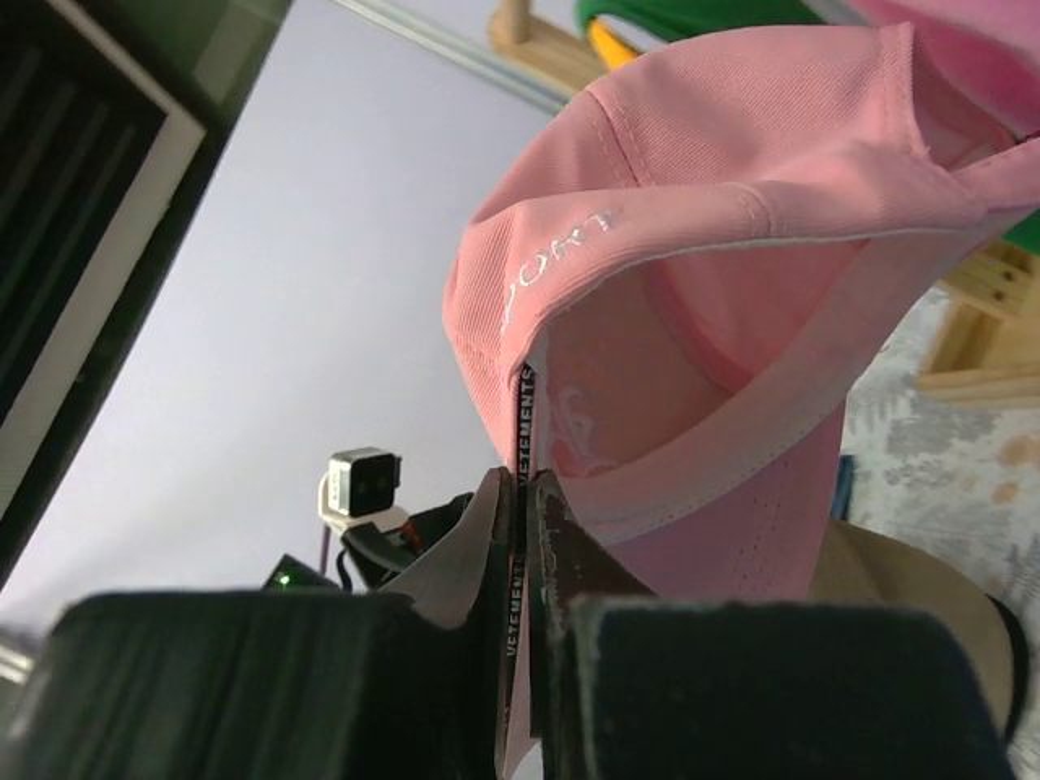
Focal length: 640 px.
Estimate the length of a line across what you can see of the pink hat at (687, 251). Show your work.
Physical size ≈ 12.5 cm
Edge pixels: (523, 153), (869, 360)
Size in pixels = √((869 − 523)² + (360 − 153)²) = 403 px
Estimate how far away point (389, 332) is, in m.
0.899
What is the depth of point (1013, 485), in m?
0.525
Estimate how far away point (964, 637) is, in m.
0.434
